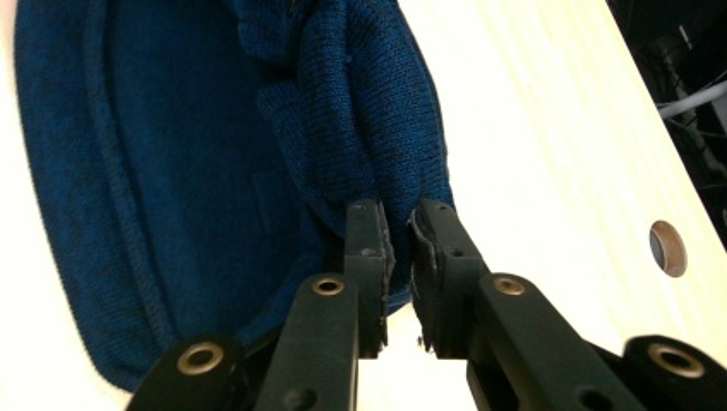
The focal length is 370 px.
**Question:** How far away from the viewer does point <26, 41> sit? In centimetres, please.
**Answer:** 16.9 centimetres

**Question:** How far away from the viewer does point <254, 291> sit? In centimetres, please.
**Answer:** 17.6 centimetres

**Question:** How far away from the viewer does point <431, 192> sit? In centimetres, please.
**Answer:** 12.3 centimetres

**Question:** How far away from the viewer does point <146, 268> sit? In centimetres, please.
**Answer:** 16.2 centimetres

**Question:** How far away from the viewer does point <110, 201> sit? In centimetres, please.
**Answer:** 16.5 centimetres

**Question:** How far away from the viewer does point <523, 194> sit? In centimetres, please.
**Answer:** 27.0 centimetres

